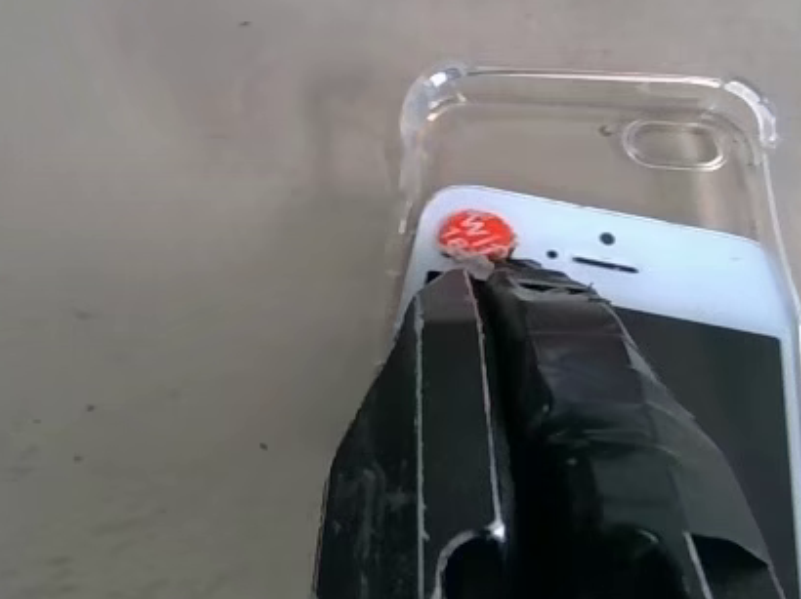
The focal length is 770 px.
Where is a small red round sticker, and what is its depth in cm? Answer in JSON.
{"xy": [475, 233], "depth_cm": 11.3}
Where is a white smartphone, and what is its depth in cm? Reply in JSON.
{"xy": [700, 295], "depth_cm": 10.7}
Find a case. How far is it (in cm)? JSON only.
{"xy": [674, 149], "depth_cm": 12.9}
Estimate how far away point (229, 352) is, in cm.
11.2
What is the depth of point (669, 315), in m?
0.106
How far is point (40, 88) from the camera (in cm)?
13.6
